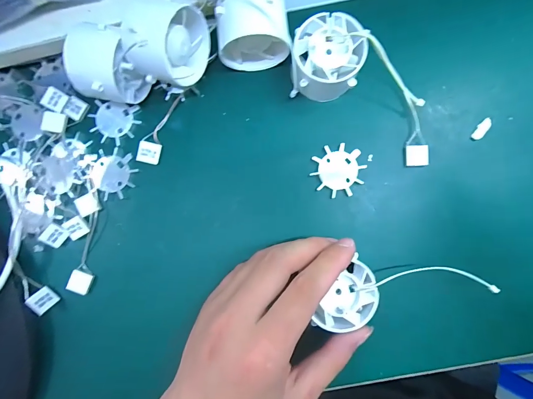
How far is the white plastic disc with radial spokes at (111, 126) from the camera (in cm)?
24.6
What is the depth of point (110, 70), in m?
0.202
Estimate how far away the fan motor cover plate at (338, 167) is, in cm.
24.0
